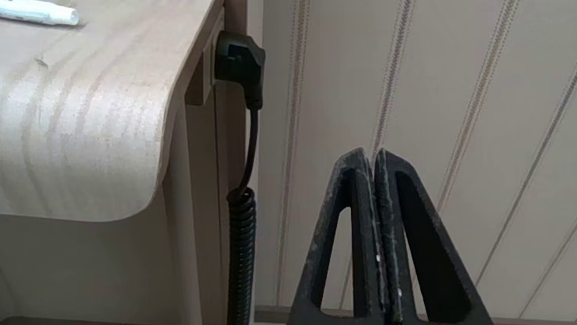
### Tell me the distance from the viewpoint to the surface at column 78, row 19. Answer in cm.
Looks like 31.7 centimeters.

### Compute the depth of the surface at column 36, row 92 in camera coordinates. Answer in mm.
About 264 millimeters.

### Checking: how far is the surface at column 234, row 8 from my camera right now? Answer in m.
Around 0.401 meters.

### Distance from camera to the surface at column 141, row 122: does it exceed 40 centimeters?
Nope

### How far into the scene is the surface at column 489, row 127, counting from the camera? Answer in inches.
That's 25.3 inches.

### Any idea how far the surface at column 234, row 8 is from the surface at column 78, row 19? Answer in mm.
I get 125 millimeters.

